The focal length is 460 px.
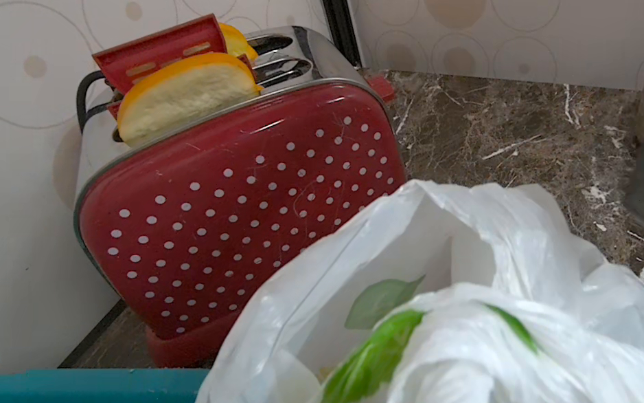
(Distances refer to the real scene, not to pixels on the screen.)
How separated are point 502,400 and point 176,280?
0.358m

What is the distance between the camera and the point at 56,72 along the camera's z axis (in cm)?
51.3

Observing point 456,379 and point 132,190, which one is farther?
point 132,190

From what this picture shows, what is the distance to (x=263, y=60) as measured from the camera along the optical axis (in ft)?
1.370

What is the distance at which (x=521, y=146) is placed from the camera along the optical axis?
1.766ft

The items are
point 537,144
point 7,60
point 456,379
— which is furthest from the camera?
point 537,144

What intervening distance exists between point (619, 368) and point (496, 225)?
43 mm

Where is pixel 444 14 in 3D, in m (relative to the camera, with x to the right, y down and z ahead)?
(0.199, -0.283, 0.714)

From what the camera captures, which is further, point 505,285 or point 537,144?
point 537,144

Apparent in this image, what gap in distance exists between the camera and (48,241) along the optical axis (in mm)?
535

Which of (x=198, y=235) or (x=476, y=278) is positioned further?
(x=198, y=235)

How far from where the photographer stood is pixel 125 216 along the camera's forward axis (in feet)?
1.216

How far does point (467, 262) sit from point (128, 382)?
29.1 cm

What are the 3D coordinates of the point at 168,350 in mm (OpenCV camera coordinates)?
(-123, 120, 451)

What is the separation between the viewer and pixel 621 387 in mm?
90

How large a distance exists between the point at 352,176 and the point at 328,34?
494mm

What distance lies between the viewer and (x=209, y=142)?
36.1 cm

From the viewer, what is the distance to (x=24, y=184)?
51.1cm

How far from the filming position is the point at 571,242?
12.0 centimetres

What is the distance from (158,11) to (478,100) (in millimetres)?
408

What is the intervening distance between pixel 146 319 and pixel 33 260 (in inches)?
6.44

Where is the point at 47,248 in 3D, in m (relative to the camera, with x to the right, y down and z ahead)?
(-0.253, 0.042, 0.536)

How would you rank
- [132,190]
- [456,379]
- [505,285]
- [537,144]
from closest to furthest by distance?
[456,379], [505,285], [132,190], [537,144]
